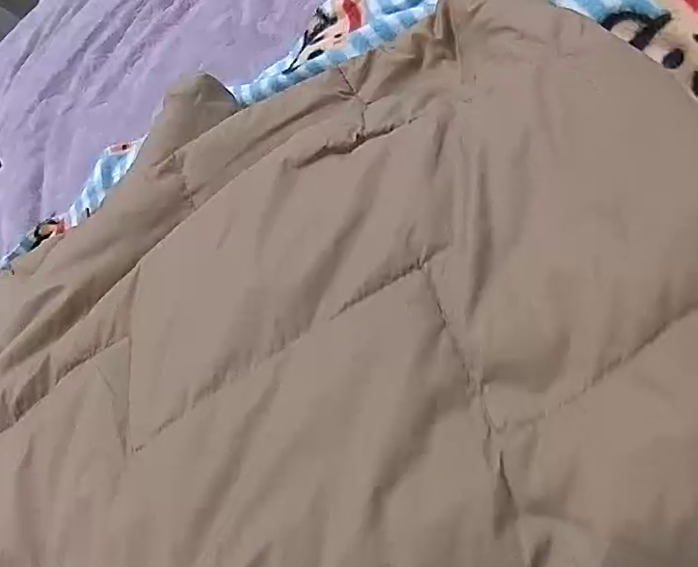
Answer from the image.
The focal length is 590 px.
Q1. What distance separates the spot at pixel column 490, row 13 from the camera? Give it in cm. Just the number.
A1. 21.8

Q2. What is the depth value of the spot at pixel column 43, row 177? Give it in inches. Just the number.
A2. 21.4

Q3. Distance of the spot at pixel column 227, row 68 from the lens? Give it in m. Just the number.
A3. 0.439

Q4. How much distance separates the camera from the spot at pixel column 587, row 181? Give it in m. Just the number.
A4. 0.158

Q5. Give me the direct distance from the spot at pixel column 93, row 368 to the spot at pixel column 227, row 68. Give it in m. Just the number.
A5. 0.292

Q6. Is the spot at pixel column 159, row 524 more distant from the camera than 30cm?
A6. nope

